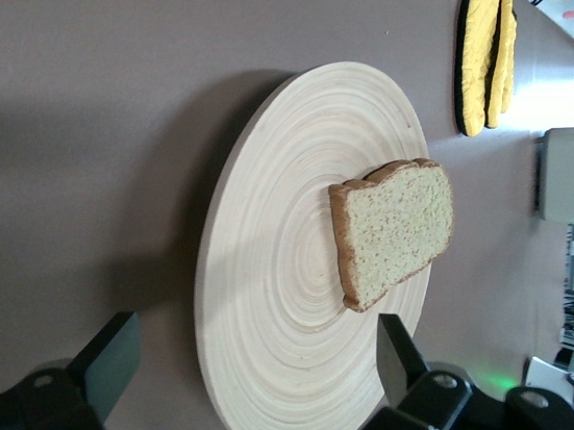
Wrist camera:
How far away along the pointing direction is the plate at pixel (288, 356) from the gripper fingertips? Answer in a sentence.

Ignoring sideways offset, the plate is ahead of the fingertips along the tool axis by 136 mm.

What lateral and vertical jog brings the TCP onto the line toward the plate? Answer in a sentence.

To center the plate on the tool axis, the gripper moves 13 mm to the right and 81 mm down.

